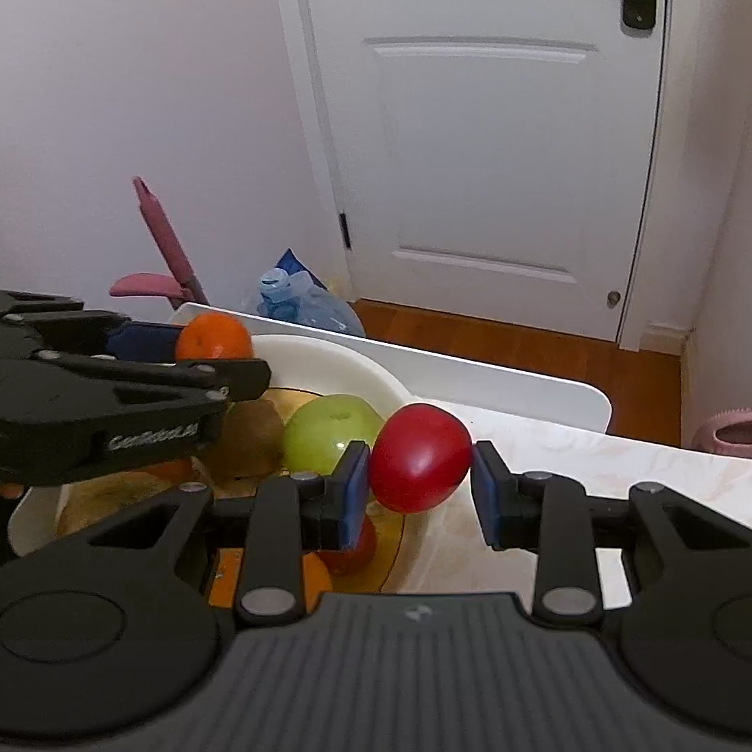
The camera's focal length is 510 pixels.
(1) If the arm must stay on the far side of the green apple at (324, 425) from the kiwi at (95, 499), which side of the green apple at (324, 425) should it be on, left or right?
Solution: right
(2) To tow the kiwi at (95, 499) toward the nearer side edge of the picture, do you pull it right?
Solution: no
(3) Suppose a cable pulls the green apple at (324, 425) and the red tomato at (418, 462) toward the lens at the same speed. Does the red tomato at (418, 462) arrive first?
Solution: yes
